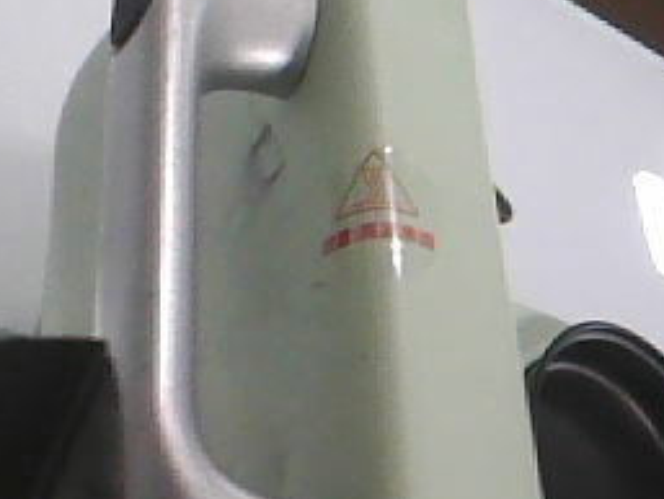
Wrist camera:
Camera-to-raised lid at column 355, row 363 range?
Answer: I'd say 22.4 cm.
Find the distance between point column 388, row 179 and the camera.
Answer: Approximately 23.8 cm.
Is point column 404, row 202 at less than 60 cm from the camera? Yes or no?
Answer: yes
